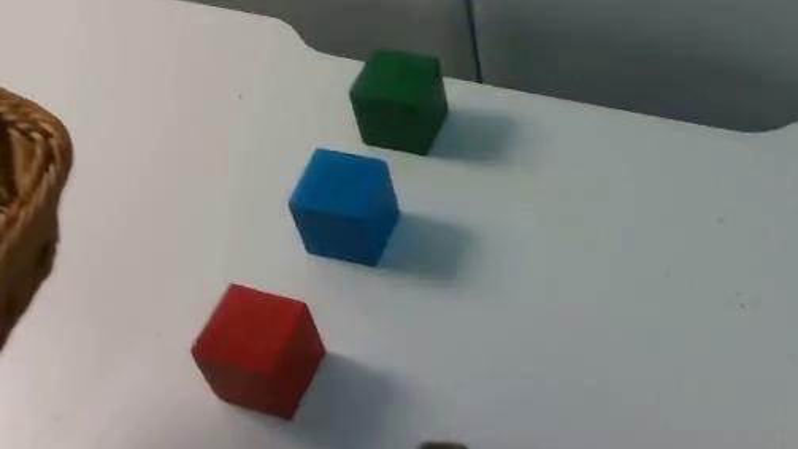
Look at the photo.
Prompt: A tray lid slides in from the camera's right side. Which is hidden first: the red cube at 259,349 or the green cube at 400,103?
Response: the green cube

Prompt: If the image were mistakenly rotated 180 degrees, which side of centre would the red cube at 259,349 land on, right or left?
Response: right

Prompt: Once the picture is rotated 180 degrees, which would have the smaller top-origin y pixel value, the red cube at 259,349 or the green cube at 400,103?
Response: the red cube

